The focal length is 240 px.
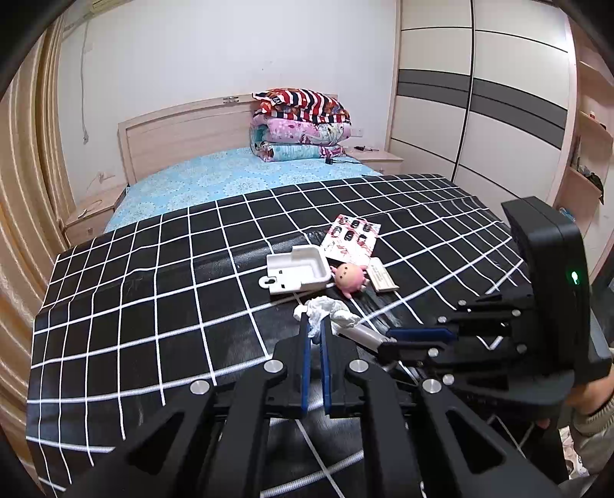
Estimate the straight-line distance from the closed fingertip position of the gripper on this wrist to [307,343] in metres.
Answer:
0.036

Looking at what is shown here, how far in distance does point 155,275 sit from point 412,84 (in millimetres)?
2427

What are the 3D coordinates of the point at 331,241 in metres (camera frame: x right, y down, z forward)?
(0.022, -0.025, 0.281)

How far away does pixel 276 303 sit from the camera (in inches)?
8.65

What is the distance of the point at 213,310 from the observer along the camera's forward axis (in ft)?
0.679

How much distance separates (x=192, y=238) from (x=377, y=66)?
2.337m

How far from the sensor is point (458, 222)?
36.3 cm

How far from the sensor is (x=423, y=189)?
455 millimetres

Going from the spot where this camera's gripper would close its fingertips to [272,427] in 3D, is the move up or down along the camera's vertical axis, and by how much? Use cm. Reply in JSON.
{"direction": "down", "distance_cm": 8.2}

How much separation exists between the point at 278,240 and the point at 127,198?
142.0 cm

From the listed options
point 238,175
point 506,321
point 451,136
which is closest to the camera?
point 506,321

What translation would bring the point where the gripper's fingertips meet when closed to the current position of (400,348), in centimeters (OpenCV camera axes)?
(6.4, 2.8, 2.4)

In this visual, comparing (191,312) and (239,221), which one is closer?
(191,312)

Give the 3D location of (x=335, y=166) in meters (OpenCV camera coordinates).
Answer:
(0.144, -0.605, 1.406)

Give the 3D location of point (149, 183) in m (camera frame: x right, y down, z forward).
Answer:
(-1.091, -0.523, 1.234)

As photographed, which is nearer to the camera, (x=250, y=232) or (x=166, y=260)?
(x=166, y=260)

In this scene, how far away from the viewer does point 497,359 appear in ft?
0.314

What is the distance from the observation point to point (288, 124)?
1.293 m

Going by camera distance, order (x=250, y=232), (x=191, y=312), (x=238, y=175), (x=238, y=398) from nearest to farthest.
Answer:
1. (x=238, y=398)
2. (x=191, y=312)
3. (x=250, y=232)
4. (x=238, y=175)

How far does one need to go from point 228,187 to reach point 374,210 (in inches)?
36.30

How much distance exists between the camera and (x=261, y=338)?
18.9 centimetres

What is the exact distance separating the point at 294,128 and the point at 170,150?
95.8cm

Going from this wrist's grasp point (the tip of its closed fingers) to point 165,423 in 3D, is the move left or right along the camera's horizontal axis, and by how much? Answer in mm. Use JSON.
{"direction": "left", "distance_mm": 42}

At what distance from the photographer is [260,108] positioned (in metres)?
1.278

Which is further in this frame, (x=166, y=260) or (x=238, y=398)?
(x=166, y=260)

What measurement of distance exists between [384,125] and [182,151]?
1887 millimetres

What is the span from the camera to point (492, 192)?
4.362ft
